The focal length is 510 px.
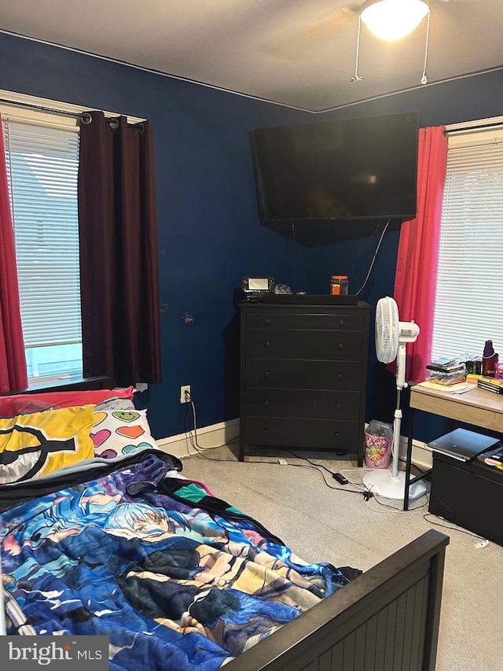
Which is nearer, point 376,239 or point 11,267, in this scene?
point 11,267

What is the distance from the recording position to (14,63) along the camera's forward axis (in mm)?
2580

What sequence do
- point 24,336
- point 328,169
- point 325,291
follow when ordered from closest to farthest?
point 24,336
point 328,169
point 325,291

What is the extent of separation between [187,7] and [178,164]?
1145mm

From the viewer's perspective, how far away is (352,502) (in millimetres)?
2980

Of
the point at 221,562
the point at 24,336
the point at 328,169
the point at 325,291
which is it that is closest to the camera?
the point at 221,562

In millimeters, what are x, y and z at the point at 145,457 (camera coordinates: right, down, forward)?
(-478, 547, 2301)

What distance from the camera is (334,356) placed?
3340 mm

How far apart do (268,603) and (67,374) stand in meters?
2.07

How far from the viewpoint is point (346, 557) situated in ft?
8.01

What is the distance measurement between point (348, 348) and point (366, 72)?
167 centimetres

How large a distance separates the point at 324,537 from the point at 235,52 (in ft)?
8.47

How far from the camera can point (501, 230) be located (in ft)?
9.91

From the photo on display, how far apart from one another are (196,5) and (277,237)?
6.34ft

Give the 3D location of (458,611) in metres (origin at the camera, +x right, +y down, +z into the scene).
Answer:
(0.85, 1.13, 2.10)

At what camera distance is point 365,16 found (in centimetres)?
211

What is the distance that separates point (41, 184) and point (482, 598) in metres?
2.96

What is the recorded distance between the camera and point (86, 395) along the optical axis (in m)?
2.52

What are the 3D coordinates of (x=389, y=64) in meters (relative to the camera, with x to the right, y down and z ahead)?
(0.77, -1.52, 2.87)

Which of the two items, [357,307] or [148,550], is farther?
[357,307]

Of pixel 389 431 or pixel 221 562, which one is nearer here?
pixel 221 562

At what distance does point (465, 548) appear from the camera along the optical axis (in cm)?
253

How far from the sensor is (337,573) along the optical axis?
1.62 m
